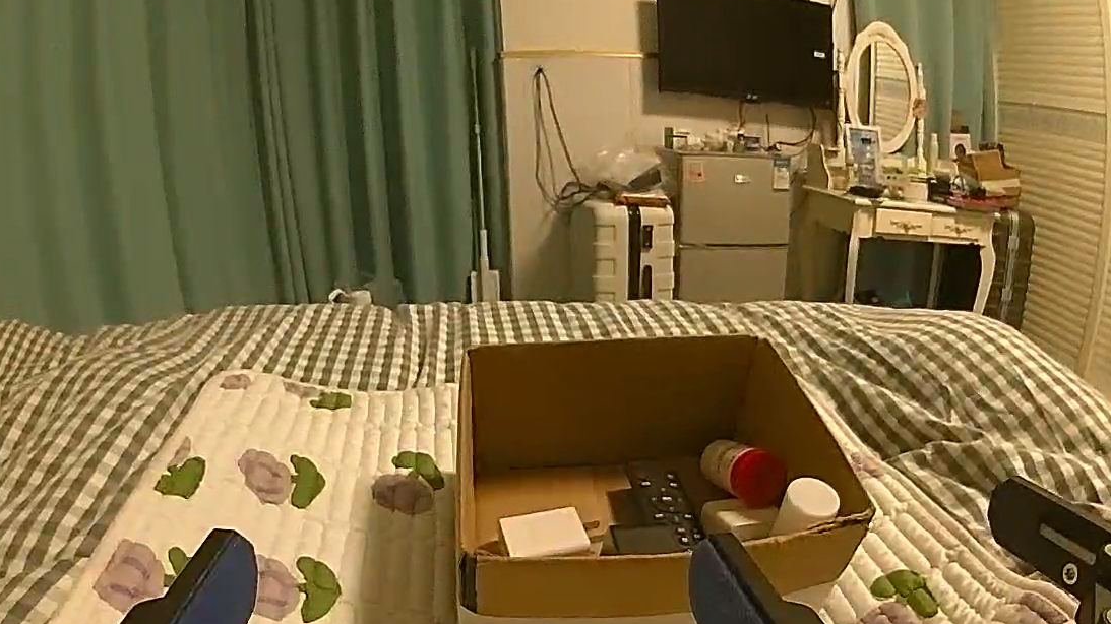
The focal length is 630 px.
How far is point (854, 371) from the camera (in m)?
0.532
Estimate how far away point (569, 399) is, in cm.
44.8
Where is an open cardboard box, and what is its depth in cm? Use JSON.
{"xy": [575, 589], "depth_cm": 27.9}
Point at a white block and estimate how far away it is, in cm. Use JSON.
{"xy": [545, 533], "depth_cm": 39.3}
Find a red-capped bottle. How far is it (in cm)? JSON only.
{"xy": [743, 468], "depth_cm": 37.9}
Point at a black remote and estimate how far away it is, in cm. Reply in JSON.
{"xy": [662, 493], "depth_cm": 42.4}
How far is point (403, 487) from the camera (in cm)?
45.8
